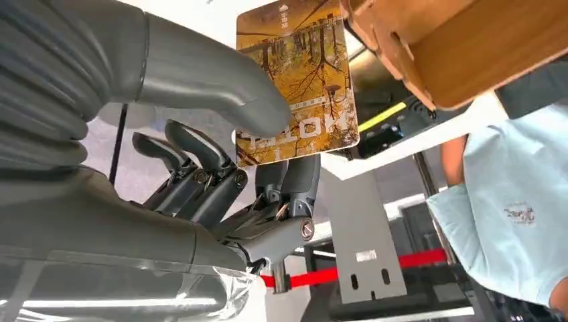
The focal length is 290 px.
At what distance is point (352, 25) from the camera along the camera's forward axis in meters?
0.162

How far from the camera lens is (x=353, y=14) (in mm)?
159

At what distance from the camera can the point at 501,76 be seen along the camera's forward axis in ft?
0.533

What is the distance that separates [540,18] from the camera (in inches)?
6.10
